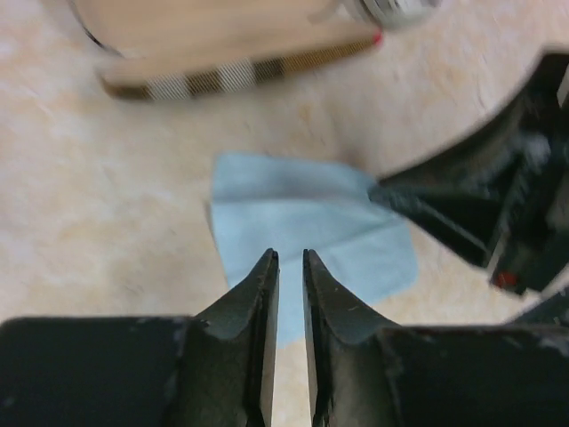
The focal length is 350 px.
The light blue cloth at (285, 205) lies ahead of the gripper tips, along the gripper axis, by 7 centimetres.
